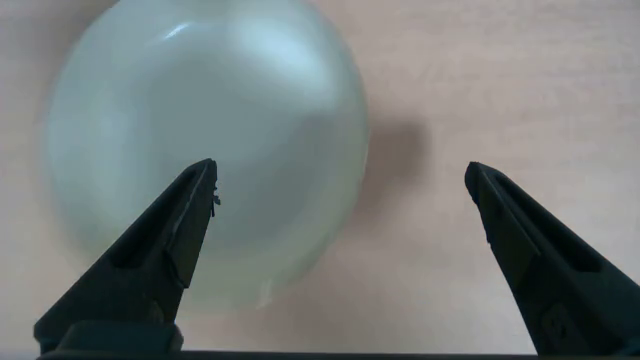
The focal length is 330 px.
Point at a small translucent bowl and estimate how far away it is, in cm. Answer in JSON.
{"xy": [200, 130], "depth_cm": 19.0}
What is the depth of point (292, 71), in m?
0.184
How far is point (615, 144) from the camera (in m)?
0.173
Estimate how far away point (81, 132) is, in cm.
19.4
